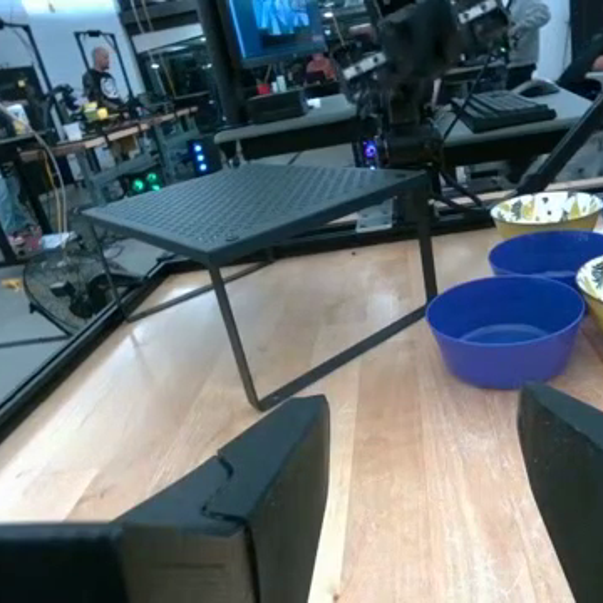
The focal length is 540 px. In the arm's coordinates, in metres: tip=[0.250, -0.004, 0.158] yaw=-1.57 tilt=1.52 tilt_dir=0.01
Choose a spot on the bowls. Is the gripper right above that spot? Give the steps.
Bowls: at (506, 329)
Spot straight below the gripper: below the picture
Gap right in the picture ≈ 0.083 m
Gap up in the picture ≈ 0.331 m
Picture right, in the arm's axes = (cos(yaw), sin(yaw)) = (cos(-1.57), sin(-1.57)) = (0.001, -1.000)
Picture up, in the arm's axes = (-sin(yaw), cos(yaw)) = (1.000, 0.001)
Move = gap right × picture right + gap up × picture up = 0.083 × (0.001, -1.000) + 0.331 × (1.000, 0.001) = (0.331, -0.083) m
Target = tip + move = (0.250, -0.004) + (0.331, -0.083) = (0.581, -0.087) m
Distance to move = √(0.331² + (-0.083)²) = 0.341 m
Lined up (within 0.02 m)? 0.341 ≥ 0.02, so no
